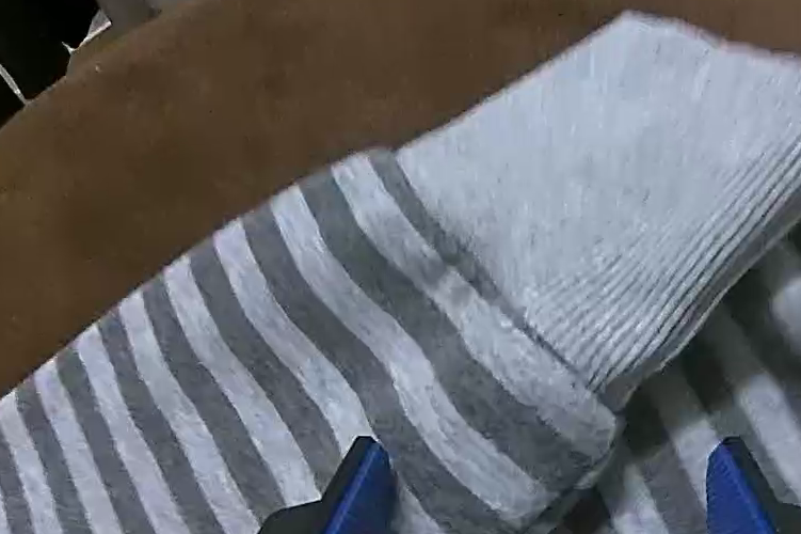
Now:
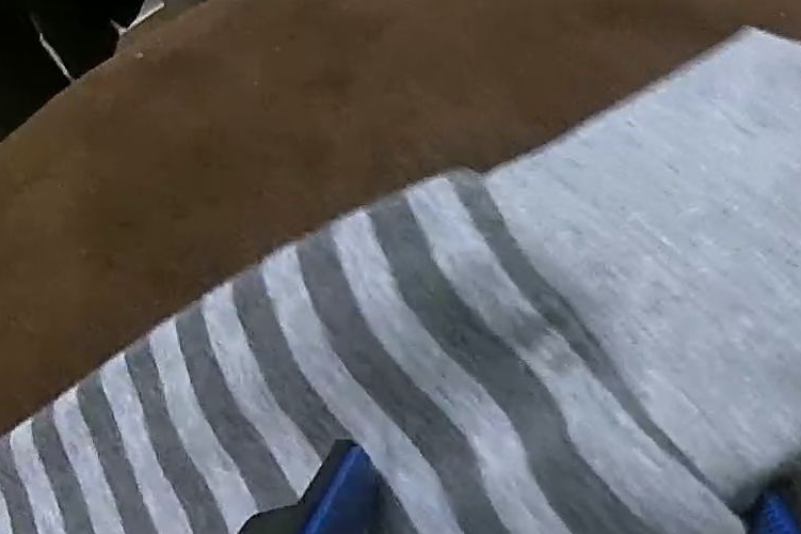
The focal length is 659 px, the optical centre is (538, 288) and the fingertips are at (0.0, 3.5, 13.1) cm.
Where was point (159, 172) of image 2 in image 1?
[122, 172]
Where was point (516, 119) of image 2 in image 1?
[427, 104]
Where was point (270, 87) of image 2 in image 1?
[218, 92]
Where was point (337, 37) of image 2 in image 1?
[277, 44]
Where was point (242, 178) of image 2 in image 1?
[196, 173]
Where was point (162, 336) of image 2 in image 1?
[130, 306]
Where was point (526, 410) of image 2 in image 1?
[431, 336]
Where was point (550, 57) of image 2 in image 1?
[459, 50]
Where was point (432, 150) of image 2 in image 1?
[356, 135]
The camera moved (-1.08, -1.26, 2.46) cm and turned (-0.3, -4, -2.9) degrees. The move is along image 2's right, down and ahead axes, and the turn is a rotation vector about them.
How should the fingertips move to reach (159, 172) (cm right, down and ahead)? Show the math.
Match in image 1: (122, 172)
Lens distortion: too large to triangulate
Estimated depth ≈ 18.4 cm
Right of the camera ≈ -12.2 cm
Down from the camera ≈ -3.7 cm
From the fingertips = (right, down, depth) − fingertips = (-12.2, -3.7, 18.4) − (0.0, 3.5, 13.1) = (-12.2, -7.2, 5.3) cm
Between the fingers? no
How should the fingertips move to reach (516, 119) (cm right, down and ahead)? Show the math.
Match in image 1: (427, 104)
Lens distortion: too large to triangulate
Estimated depth ≈ 15.8 cm
Right of the camera ≈ -0.5 cm
Down from the camera ≈ -4.2 cm
From the fingertips = (right, down, depth) − fingertips = (-0.5, -4.2, 15.8) − (0.0, 3.5, 13.1) = (-0.5, -7.7, 2.7) cm
Between the fingers? no
